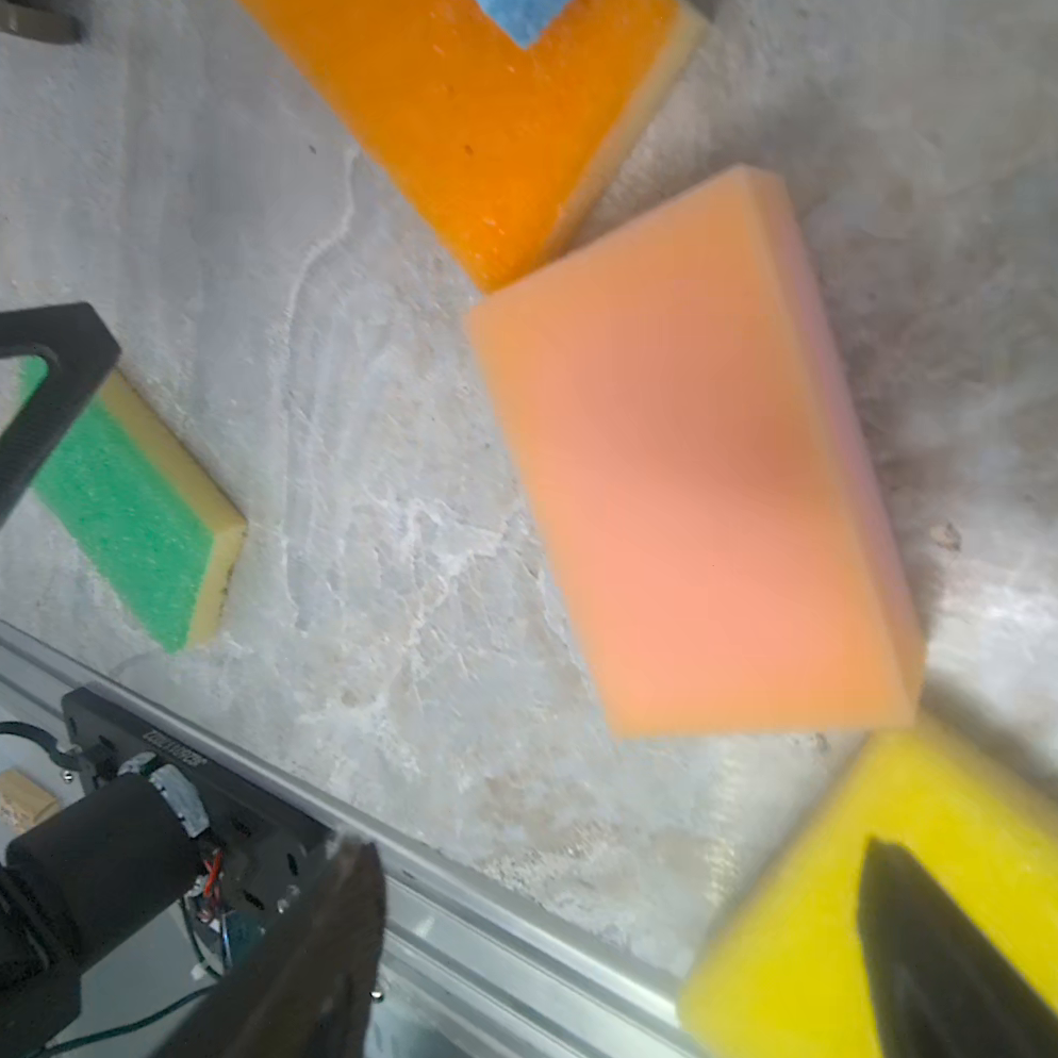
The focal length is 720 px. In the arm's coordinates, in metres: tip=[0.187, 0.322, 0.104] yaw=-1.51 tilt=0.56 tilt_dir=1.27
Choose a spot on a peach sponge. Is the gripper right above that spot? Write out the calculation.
Peach sponge: at (691, 456)
Going straight down, the gripper lands at: (764, 664)
Gap right in the image ≈ -0.017 m
Gap up in the image ≈ 0.039 m
Image right, in the arm's axes = (cos(yaw), sin(yaw)) = (cos(-1.51), sin(-1.51)) = (0.061, -0.998)
Image up, in the arm's axes = (-sin(yaw), cos(yaw)) = (0.998, 0.061)
Move = gap right × image right + gap up × image up = -0.017 × (0.061, -0.998) + 0.039 × (0.998, 0.061) = (0.038, 0.019) m
Goal = tip + move = (0.187, 0.322) + (0.038, 0.019) = (0.225, 0.341) m
Length of the move = √(0.038² + 0.019²) = 0.042 m
Lined up (within 0.02 m)? 0.042 ≥ 0.02, so no
